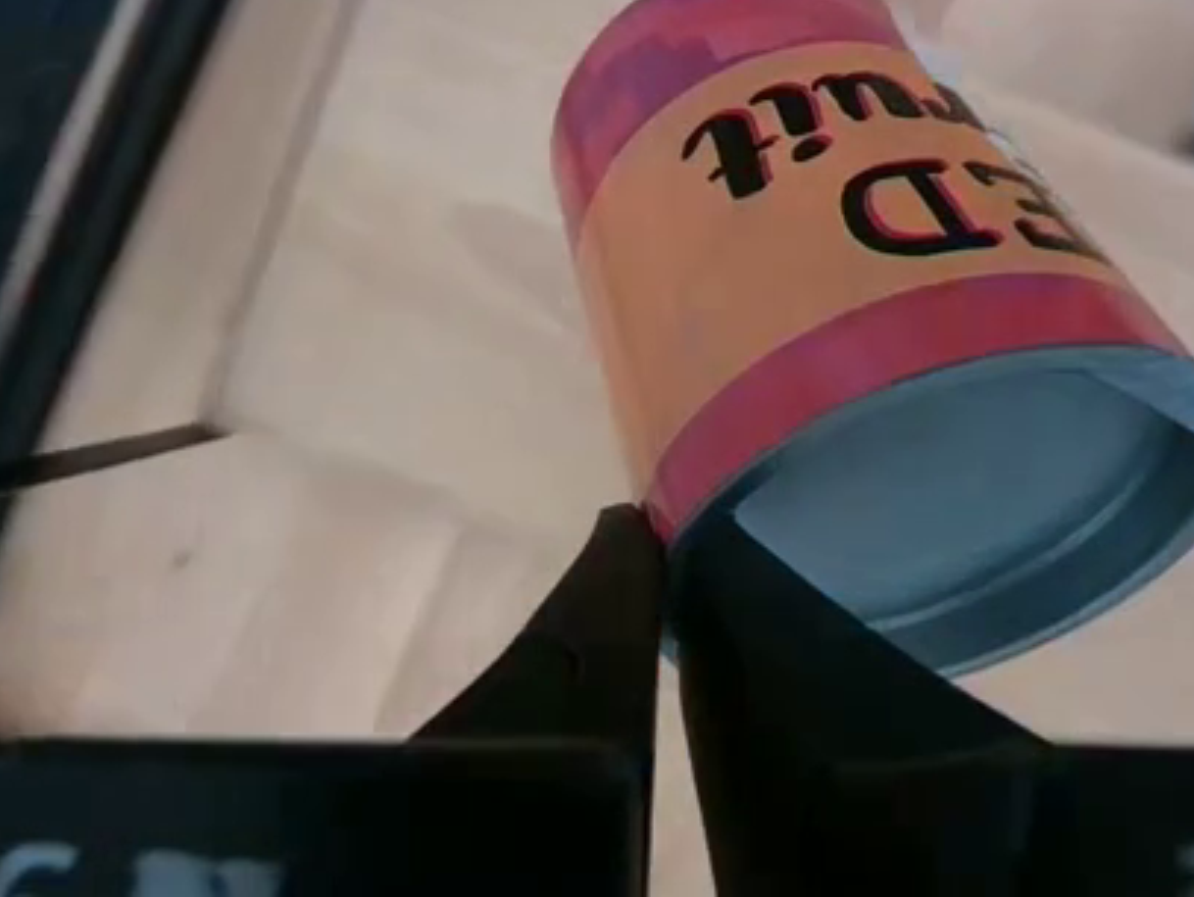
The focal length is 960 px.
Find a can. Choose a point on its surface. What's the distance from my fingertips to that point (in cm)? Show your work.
Where the fingertips would meet: at (658, 544), depth ≈ 11.0 cm
Can: at (910, 392), depth ≈ 8.2 cm
Forward = object depth - fingertip depth = 8.2 - 11.0 = -2.8 cm
Right of the fingertips ≈ 1.9 cm
Down from the fingertips ≈ -1.8 cm
Total distance = √(forward² + right² + down²) = √((-2.8)² + 1.9² + (-1.8)²) = 3.8 cm
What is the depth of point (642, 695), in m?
0.065
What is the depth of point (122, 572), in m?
0.361
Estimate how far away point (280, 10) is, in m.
0.347
